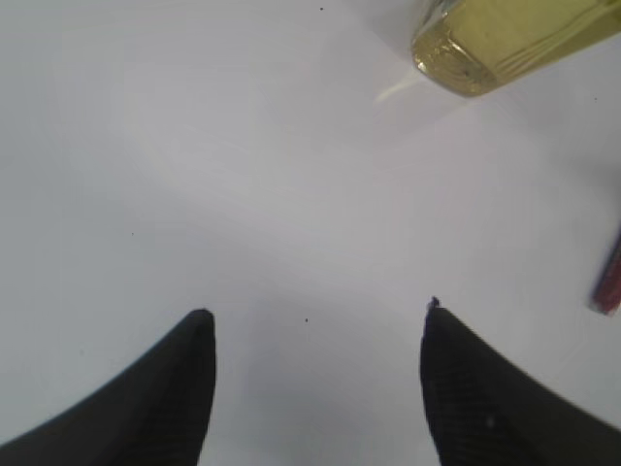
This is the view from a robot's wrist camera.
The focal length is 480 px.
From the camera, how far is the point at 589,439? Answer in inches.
About 2.6 inches

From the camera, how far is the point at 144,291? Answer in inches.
About 10.9 inches

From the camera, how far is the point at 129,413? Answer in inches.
About 2.9 inches

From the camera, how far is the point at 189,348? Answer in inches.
About 3.8 inches

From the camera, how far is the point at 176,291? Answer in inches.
About 11.0 inches

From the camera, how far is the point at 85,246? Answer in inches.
About 10.7 inches

